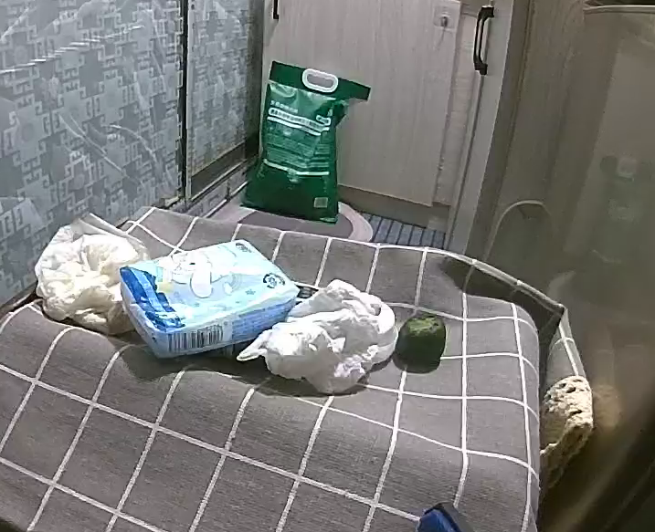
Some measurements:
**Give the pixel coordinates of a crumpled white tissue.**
(332, 338)

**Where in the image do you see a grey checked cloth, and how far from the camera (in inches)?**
(236, 465), 8.5 in

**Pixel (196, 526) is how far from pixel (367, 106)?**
57.4 in

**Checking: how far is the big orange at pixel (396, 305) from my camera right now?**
I don't see a big orange.

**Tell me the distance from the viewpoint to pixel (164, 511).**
8.0 in

